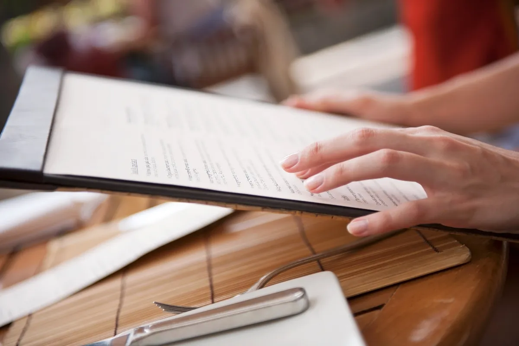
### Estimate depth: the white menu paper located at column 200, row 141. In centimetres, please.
Somewhere near 44.4 centimetres.

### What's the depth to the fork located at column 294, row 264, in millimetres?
Around 408 millimetres.

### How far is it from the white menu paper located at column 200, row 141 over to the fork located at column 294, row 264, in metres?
Estimated: 0.105 metres.

